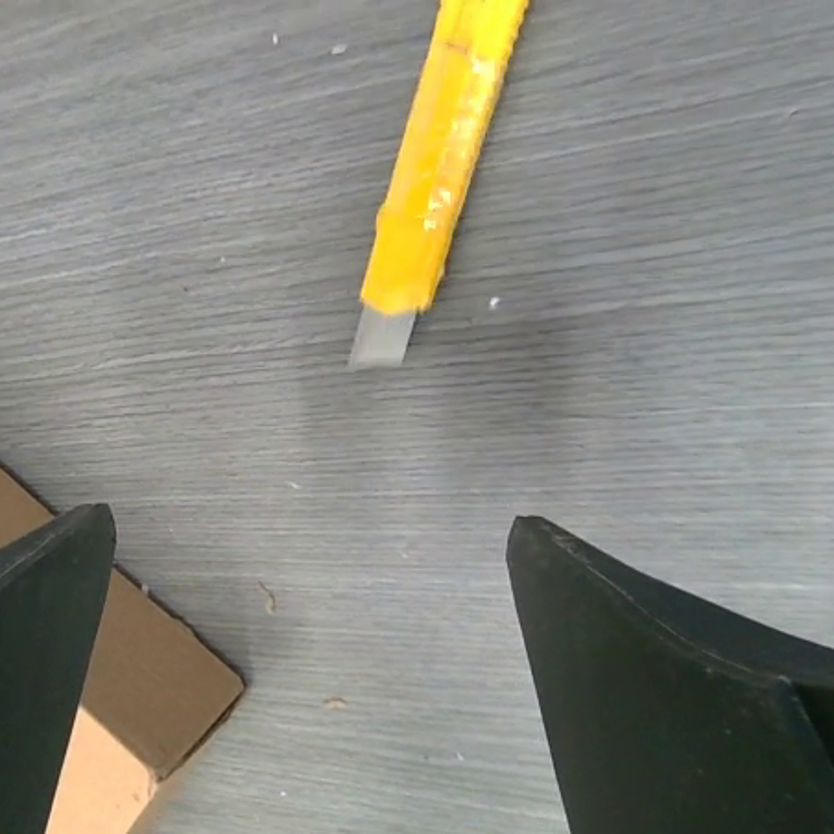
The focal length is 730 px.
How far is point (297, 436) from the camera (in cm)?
25.1
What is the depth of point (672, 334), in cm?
20.4
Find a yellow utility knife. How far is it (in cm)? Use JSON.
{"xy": [441, 148], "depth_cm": 19.9}
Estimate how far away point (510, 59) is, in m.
0.203
